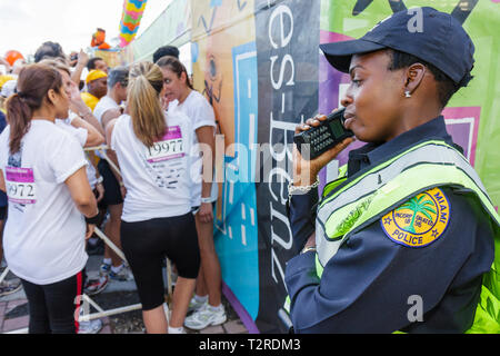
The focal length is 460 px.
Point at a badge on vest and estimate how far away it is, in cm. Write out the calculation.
Location: (418, 219)
Opposite edges: (388, 236), (448, 203)
Span in the image = √((448 − 388)² + (236 − 203)²) = 68 px
Real span ≈ 11.6 cm
Distance = focal length × real span ÷ span in the image = 460 × 11.6 ÷ 68 = 78.5 cm
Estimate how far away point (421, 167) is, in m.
0.82
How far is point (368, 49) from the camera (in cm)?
90.1
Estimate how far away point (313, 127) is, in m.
1.10
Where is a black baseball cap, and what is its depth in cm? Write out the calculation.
Location: (413, 41)
Opposite edges: (320, 45), (473, 45)
Span in the image = 473 − 320 = 153 px
Real span ≈ 28.6 cm
Distance = focal length × real span ÷ span in the image = 460 × 28.6 ÷ 153 = 86.0 cm
